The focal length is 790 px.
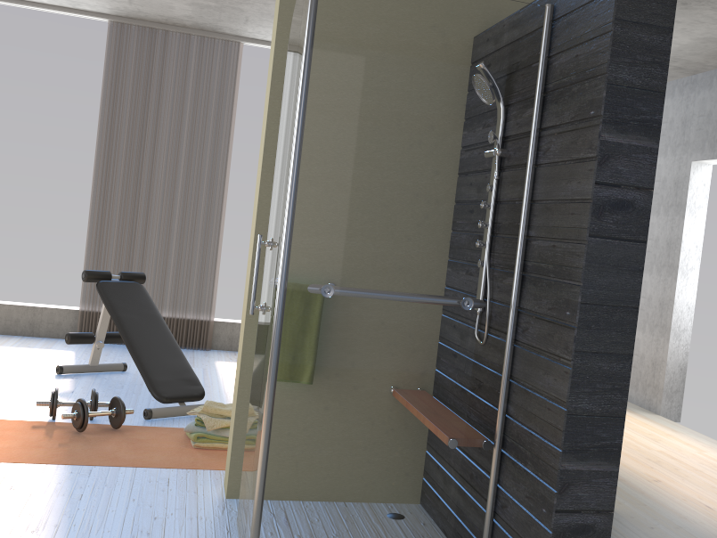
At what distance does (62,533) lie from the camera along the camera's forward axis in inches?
116

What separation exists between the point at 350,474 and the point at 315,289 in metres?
0.64

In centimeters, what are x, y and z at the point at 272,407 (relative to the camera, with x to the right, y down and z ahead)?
(-28, 45, 261)

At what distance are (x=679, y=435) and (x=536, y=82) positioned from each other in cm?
388

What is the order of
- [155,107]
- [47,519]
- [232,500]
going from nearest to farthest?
[47,519], [232,500], [155,107]

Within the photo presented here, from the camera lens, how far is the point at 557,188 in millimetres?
2569

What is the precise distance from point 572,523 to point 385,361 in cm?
78

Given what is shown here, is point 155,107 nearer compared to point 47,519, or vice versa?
point 47,519

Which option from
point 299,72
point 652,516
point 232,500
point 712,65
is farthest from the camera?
point 712,65

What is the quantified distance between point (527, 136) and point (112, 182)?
16.0 ft

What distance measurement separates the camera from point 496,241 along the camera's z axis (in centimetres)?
273

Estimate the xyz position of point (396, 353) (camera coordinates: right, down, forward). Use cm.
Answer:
(13, 29, 268)

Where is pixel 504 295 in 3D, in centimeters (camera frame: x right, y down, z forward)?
(51, 9, 275)

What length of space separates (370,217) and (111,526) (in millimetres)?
1558

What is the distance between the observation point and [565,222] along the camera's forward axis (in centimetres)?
249

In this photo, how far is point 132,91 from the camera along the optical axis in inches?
266

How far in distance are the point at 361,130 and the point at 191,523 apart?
1.70 m

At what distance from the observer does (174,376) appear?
4865 millimetres

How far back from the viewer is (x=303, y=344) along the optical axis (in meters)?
2.62

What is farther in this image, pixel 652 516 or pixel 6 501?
pixel 652 516

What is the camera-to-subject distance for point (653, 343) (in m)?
6.50

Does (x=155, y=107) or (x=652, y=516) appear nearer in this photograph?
(x=652, y=516)

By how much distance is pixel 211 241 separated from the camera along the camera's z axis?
6.99 meters
